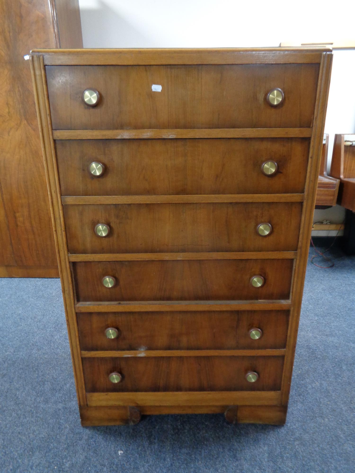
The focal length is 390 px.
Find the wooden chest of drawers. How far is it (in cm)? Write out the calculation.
Position in the image: (181, 221)
Endpoints: (181, 51), (184, 411)
Apparent size = √((184 - 181)² + (411 - 51)²) = 360 px
True size ≈ 112.0 cm
Depth = focal length × true size / apparent size = 390 × 112.0 / 360 = 121.3 cm
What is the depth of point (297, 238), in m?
1.239
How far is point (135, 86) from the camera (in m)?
1.104
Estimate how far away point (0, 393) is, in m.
1.631
